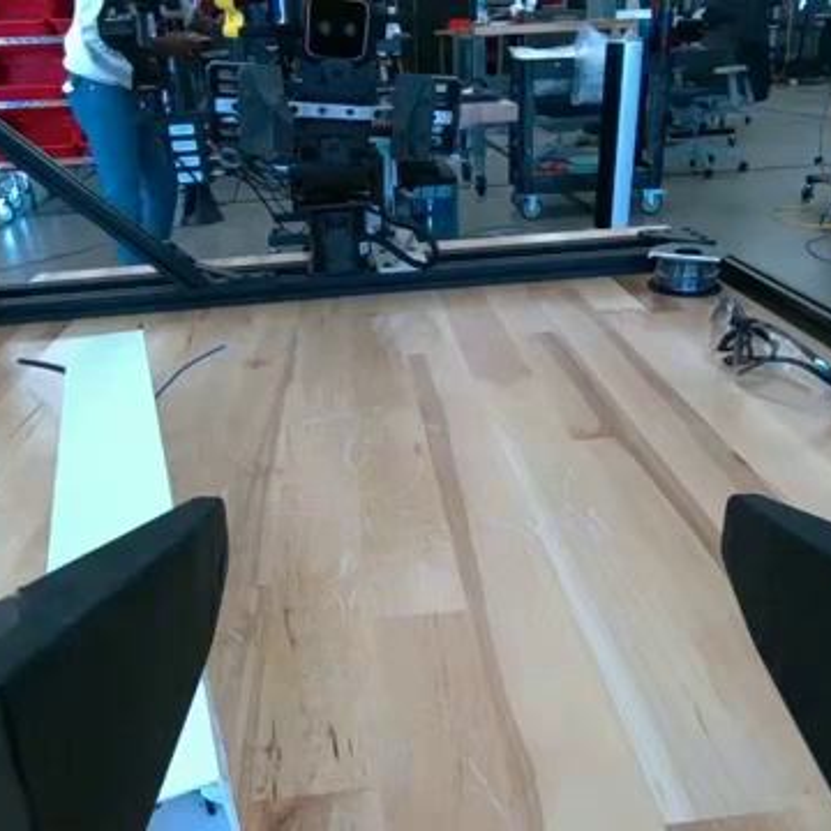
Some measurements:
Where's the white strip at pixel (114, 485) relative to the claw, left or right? left
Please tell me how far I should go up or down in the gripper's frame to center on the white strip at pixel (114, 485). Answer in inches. down 4
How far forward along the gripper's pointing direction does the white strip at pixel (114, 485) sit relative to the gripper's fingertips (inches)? 8
